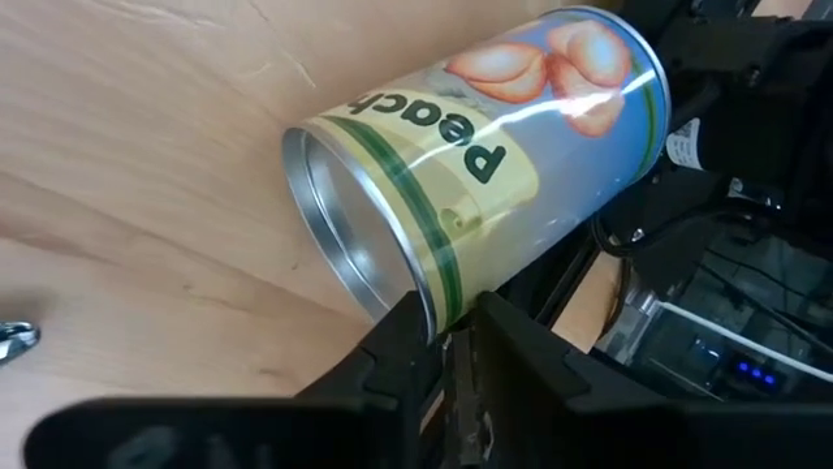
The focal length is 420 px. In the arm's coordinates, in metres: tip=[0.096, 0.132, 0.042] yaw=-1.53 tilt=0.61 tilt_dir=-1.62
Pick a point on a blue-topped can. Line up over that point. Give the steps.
Blue-topped can: pixel (449, 171)
Spot straight below the gripper: (397, 264)
Gap right in the picture ≈ -0.006 m (measured parallel to the ground, though from here the point appears right of the landing spot)
Gap up in the picture ≈ 0.036 m
Picture right, in the arm's axes = (cos(yaw), sin(yaw)) = (cos(-1.53), sin(-1.53)) = (0.041, -0.999)
Picture up, in the arm's axes = (-sin(yaw), cos(yaw)) = (0.999, 0.041)
Move = gap right × picture right + gap up × picture up = -0.006 × (0.041, -0.999) + 0.036 × (0.999, 0.041) = (0.036, 0.007) m
Goal = tip + move = (0.096, 0.132) + (0.036, 0.007) = (0.132, 0.139) m
Length of the move = √(0.036² + 0.007²) = 0.037 m
Lined up to begin with (within 0.02 m)? 0.037 ≥ 0.02, so no
